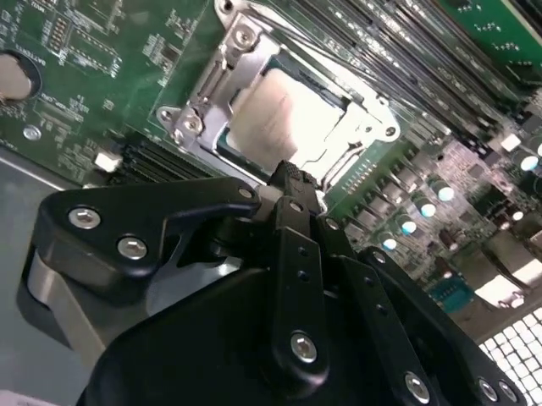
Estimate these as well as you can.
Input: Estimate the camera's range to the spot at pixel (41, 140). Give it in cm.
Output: 17 cm
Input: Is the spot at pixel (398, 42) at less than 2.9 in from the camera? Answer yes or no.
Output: No
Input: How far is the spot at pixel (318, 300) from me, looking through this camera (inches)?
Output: 3 in
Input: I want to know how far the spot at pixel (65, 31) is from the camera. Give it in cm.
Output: 14 cm
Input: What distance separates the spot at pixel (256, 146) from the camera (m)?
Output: 0.16 m
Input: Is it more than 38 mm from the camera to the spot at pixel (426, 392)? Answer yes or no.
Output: Yes
